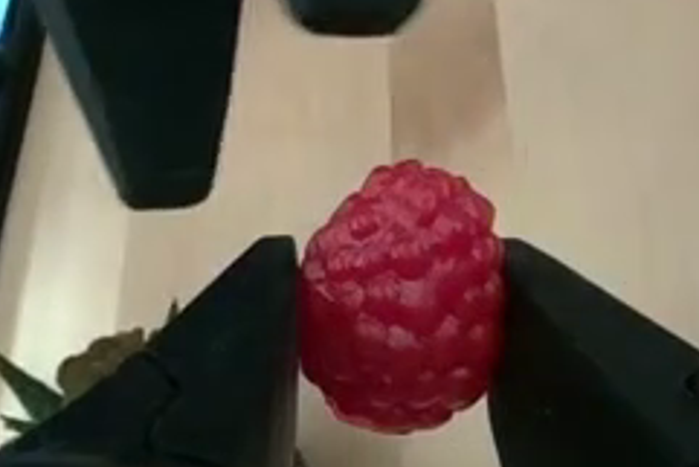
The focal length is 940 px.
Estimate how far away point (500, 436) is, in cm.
9.6
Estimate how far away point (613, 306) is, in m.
0.086
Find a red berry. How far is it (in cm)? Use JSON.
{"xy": [401, 262], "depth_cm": 9.7}
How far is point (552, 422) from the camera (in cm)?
8.0
